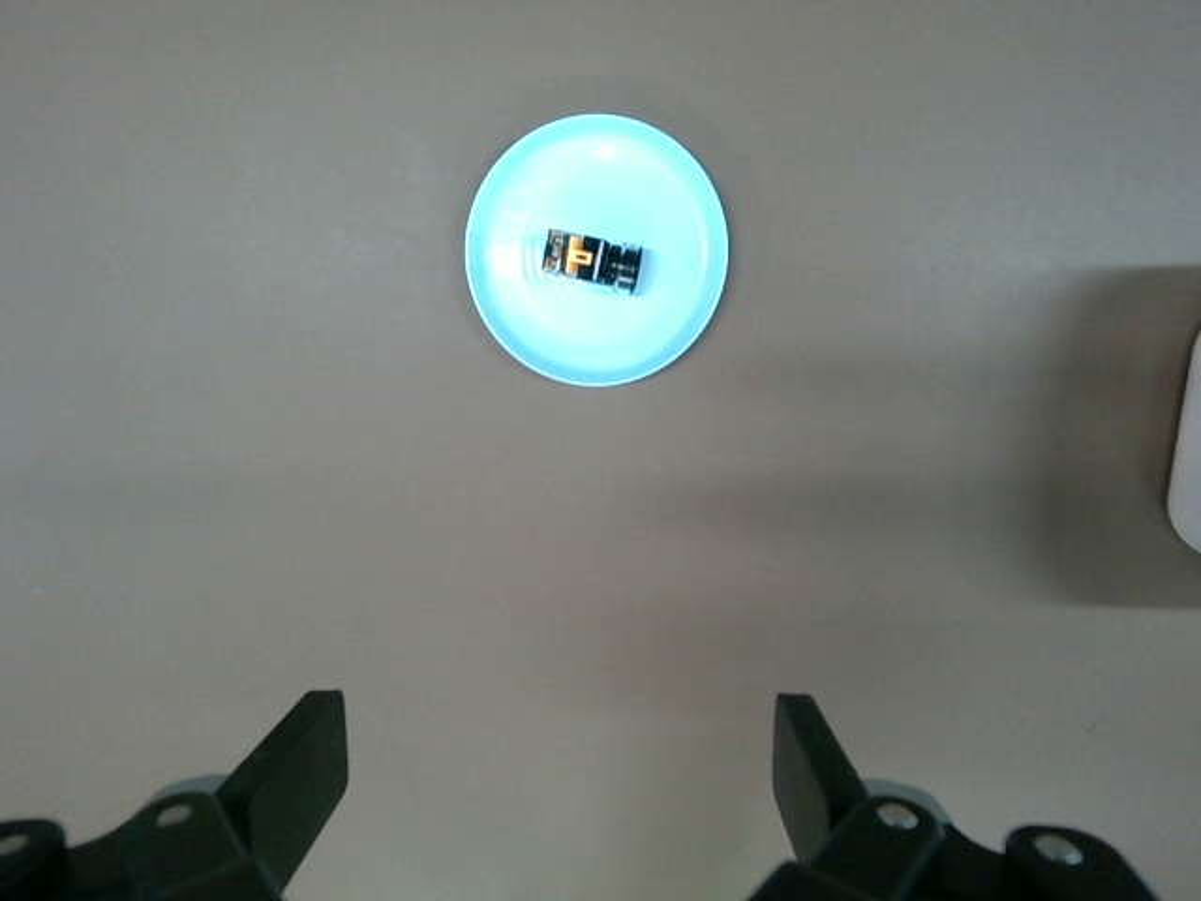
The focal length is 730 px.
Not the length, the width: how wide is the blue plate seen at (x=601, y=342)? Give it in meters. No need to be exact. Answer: Roughly 0.19 meters
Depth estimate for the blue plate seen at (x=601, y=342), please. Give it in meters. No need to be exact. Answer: Roughly 0.54 meters
